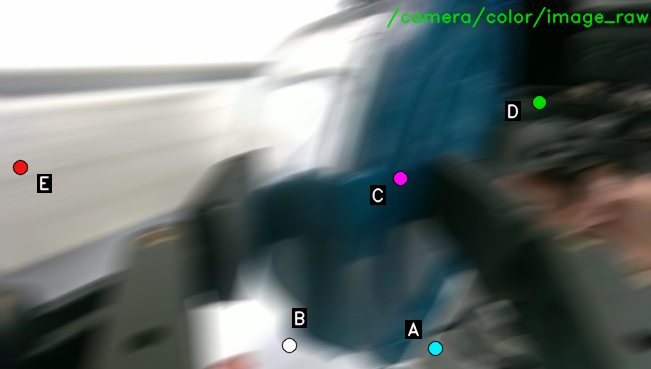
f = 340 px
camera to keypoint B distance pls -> 13.2 inches
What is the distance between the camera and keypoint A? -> 62.4 inches
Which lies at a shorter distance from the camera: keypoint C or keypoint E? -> Keypoint C
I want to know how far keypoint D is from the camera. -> 8.6 inches
